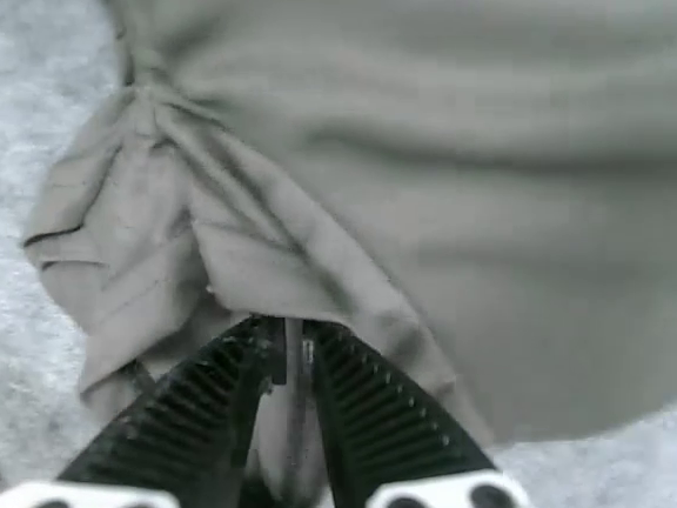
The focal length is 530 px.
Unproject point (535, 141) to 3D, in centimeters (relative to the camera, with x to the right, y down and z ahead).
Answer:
(4.3, -2.5, 11.9)

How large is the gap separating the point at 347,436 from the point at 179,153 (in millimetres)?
71

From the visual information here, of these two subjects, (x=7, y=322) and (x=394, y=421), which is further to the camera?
(x=7, y=322)

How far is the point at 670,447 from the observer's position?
0.180m

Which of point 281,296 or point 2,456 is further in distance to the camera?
point 2,456

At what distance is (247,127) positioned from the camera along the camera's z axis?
116 millimetres

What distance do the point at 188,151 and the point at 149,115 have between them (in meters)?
0.011

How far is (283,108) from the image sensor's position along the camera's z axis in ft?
0.373

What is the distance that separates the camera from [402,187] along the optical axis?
124 mm

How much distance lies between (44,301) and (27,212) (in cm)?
2.6

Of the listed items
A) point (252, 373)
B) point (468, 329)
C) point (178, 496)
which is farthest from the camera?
point (468, 329)

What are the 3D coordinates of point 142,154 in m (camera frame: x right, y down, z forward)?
(-0.044, -0.022, 0.118)

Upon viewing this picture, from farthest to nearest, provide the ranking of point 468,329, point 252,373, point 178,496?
point 468,329, point 252,373, point 178,496

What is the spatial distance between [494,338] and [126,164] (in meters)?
0.101

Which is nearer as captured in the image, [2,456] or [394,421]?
[394,421]

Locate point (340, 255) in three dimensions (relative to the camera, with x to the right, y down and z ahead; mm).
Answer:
(0, 0, 127)

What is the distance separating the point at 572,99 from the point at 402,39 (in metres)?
0.039

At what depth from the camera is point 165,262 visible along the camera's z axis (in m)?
0.123

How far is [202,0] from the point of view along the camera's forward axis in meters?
0.104

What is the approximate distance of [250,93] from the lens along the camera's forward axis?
11.3cm

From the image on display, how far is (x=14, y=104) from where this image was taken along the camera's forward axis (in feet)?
0.385

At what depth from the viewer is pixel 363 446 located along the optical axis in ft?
0.294
